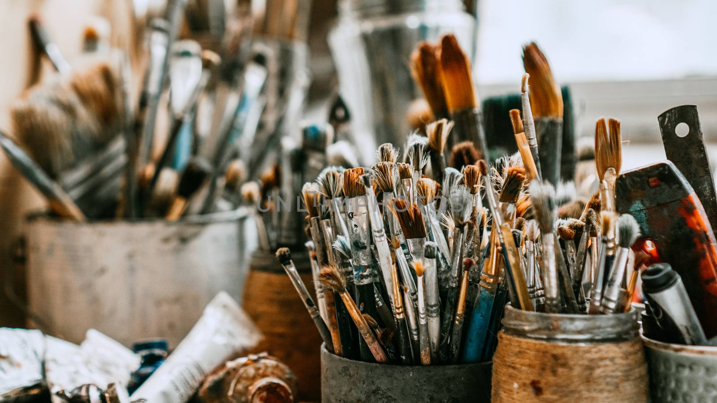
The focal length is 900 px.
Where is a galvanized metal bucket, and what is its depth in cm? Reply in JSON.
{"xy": [133, 274], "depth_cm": 66.6}
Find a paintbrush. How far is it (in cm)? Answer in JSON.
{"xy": [544, 113], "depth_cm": 49.9}
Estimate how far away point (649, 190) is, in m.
0.42
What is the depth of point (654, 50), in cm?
87.8
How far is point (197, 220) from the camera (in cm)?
68.0
